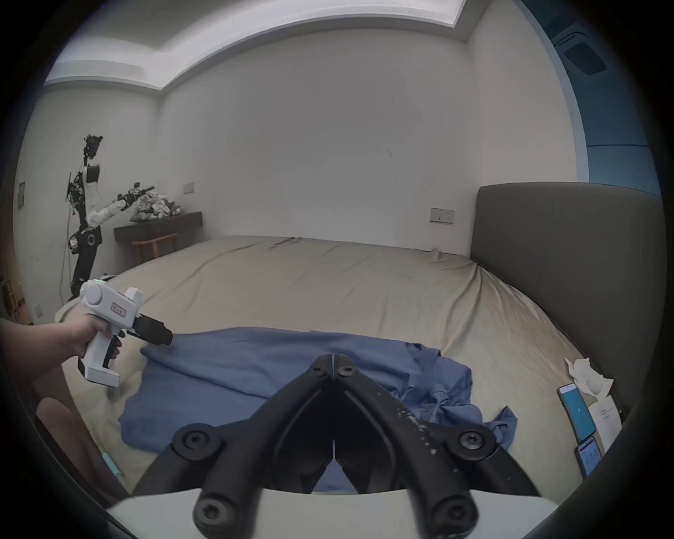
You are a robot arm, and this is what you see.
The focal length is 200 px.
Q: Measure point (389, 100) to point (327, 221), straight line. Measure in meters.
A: around 0.986 meters
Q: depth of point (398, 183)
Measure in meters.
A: around 1.192 meters
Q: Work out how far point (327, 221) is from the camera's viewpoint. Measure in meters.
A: around 1.367 meters
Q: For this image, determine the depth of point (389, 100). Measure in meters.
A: around 0.993 meters
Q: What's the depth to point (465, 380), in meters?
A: around 0.282 meters
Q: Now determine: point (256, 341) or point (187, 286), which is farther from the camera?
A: point (187, 286)
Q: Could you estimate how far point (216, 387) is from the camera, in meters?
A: around 0.271 meters
